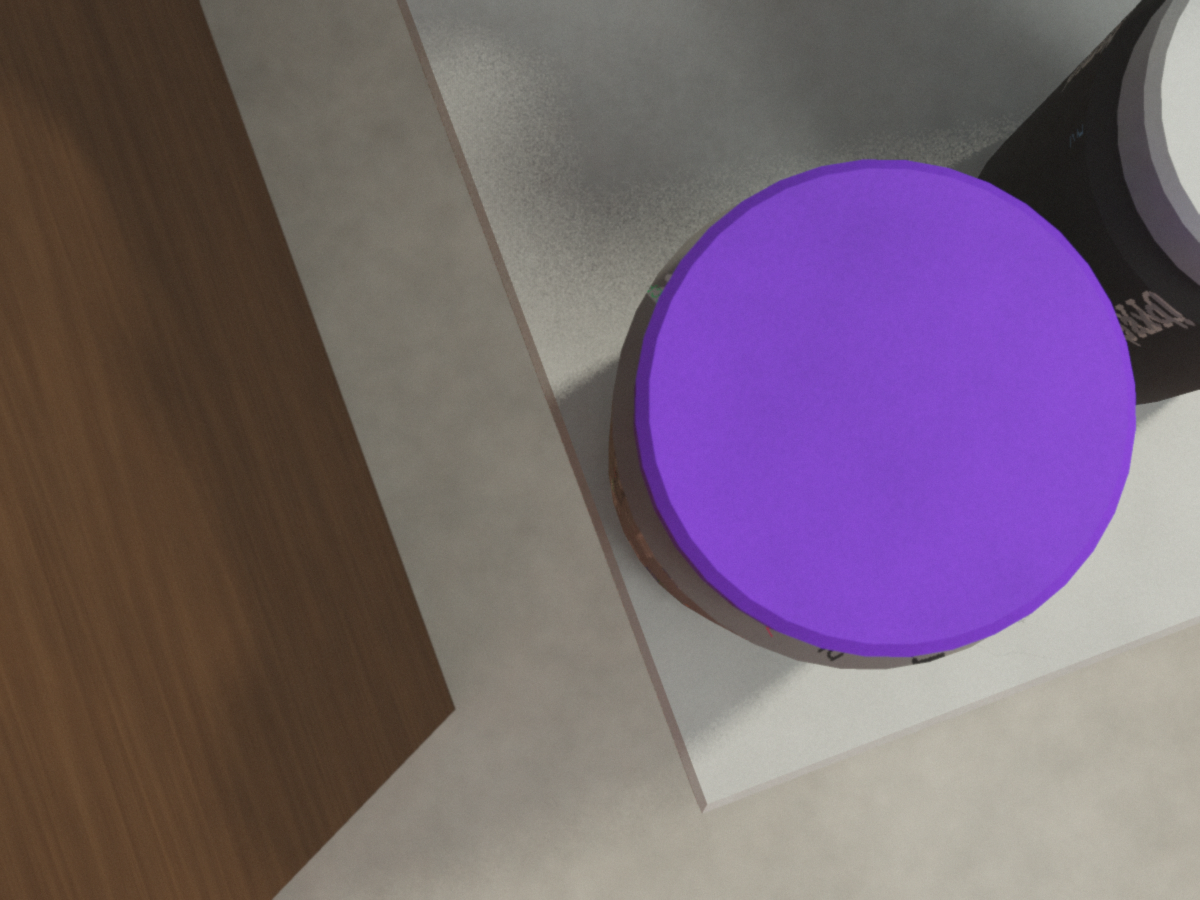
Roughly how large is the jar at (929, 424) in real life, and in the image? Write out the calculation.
Physical size ≈ 8.0 cm
Endpoints: (618, 366), (1130, 462)
Apparent size = √((1130 - 618)² + (462 - 366)²) = 521 px
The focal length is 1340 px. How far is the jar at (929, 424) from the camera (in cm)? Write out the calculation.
Depth = focal length × physical size / apparent size = 1340 × 8.0 / 521 = 20.6 cm
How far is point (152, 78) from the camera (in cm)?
83.5
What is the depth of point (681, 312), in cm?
20.1
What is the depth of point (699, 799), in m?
0.31
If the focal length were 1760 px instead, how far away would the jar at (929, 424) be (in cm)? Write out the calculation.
Depth = focal length × physical size / apparent size = 1760 × 8.0 / 521 = 27.0 cm
